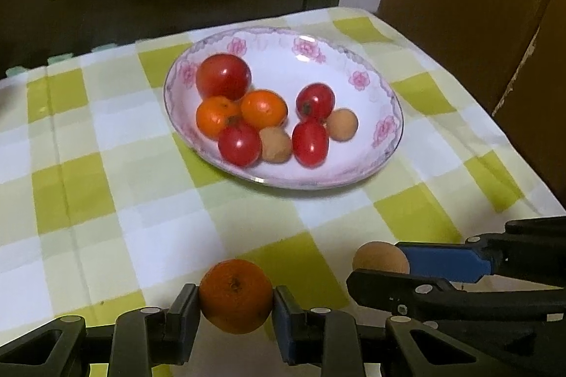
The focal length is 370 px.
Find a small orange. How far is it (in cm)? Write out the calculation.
Location: (235, 293)
Edges: (205, 275), (267, 316)
Apparent size = √((267 − 205)² + (316 − 275)²) = 74 px
Physical size ≈ 2.9 cm
Depth = focal length × physical size / apparent size = 370 × 2.9 / 74 = 14.5 cm
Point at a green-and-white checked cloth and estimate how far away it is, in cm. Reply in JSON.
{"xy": [72, 202], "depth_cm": 23.0}
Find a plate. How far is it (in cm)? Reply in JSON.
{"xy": [284, 60], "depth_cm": 31.4}
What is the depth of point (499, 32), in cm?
53.9
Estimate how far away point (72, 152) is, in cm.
25.3
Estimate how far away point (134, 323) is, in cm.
9.5
